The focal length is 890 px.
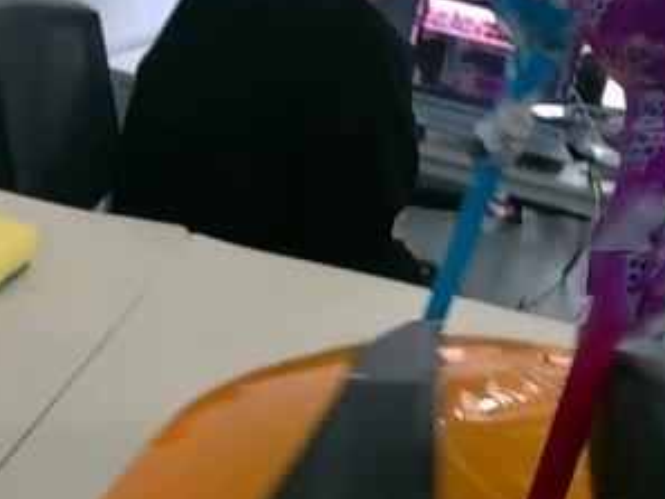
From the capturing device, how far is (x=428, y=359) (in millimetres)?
86

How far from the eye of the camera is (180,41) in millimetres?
1024

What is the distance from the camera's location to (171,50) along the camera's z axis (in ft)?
3.38

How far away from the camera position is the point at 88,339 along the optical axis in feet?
1.96

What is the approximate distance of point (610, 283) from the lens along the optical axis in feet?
0.28

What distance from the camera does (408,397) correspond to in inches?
3.01

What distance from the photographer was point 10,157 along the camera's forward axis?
110.2 cm

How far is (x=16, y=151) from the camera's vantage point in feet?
3.64

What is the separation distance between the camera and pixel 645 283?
8.5 centimetres
